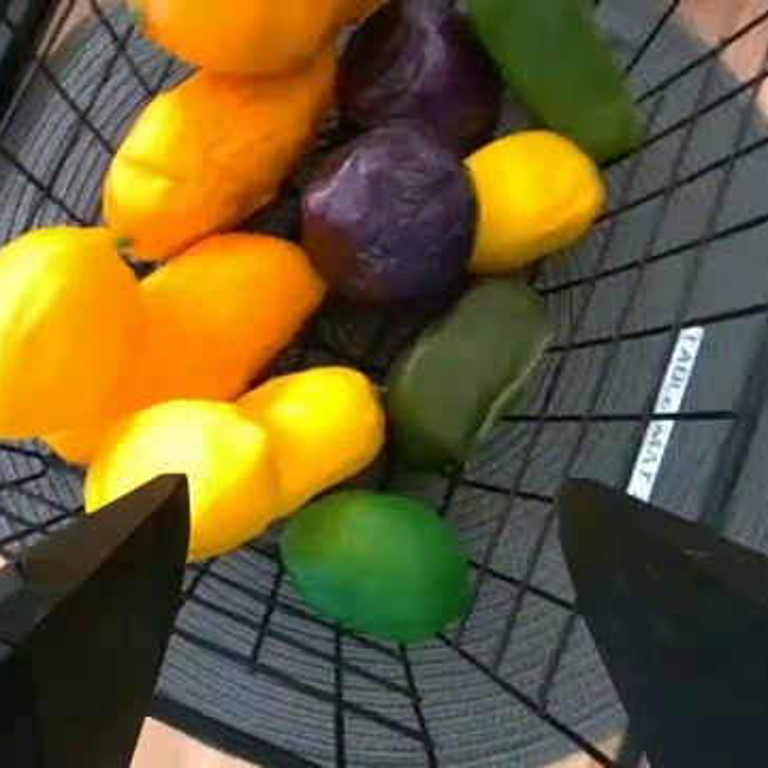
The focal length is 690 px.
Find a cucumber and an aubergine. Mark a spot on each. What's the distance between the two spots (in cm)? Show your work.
Cucumber: pixel (538, 56), depth ≈ 24.3 cm
Aubergine: pixel (391, 205), depth ≈ 21.9 cm
Gap in the image plane ≈ 8.1 cm
Depth gap = 24.3 - 21.9 = 2.4 cm
Distance = √(gap in the image plane² + depth gap²) = √(8.1² + 2.4²) = 8.4 cm
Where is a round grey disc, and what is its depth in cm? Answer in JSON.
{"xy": [263, 670], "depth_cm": 26.7}
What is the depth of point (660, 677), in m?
0.082
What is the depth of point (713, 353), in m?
0.292
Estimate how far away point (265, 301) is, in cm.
24.3
